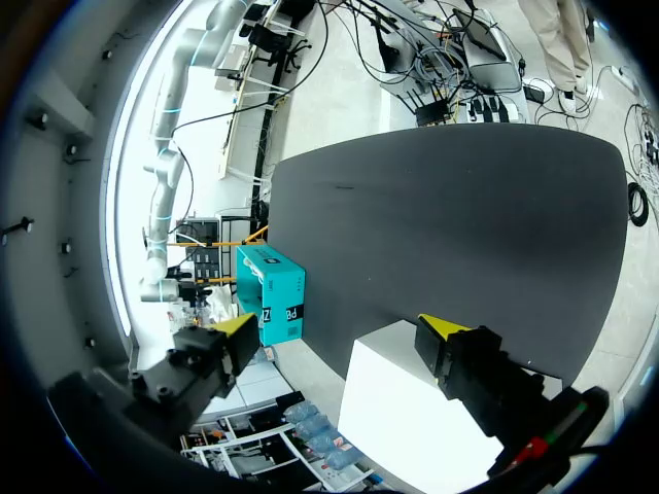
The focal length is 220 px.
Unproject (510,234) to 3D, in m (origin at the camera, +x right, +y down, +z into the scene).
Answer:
(0.271, -0.009, 0.260)

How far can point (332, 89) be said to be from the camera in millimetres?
1893

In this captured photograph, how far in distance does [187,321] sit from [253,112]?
3.777 metres

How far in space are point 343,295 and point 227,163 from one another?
8.539 feet

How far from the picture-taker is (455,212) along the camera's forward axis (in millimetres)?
338

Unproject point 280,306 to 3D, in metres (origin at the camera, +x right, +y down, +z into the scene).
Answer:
(-0.191, 0.226, 0.696)

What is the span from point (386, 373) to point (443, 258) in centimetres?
22.0

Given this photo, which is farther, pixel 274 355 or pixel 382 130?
pixel 274 355

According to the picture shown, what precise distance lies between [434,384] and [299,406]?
111.24 inches

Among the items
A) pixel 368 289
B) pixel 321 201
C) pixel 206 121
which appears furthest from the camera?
pixel 206 121

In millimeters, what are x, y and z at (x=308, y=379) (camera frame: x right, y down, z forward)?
(-360, 1760, 2306)

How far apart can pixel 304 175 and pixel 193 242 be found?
250.6 centimetres

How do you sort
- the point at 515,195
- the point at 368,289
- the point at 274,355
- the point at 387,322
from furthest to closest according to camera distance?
1. the point at 274,355
2. the point at 368,289
3. the point at 387,322
4. the point at 515,195

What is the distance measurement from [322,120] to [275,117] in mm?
1521

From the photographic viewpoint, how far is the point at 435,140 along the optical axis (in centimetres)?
35.8

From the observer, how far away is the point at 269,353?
3063 mm

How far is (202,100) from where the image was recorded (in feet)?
8.089

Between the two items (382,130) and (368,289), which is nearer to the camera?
(368,289)

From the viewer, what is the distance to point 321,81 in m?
2.042

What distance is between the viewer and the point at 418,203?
1.308 ft

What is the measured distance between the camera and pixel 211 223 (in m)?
2.615

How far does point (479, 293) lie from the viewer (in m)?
0.301

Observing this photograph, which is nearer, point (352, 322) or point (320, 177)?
point (352, 322)
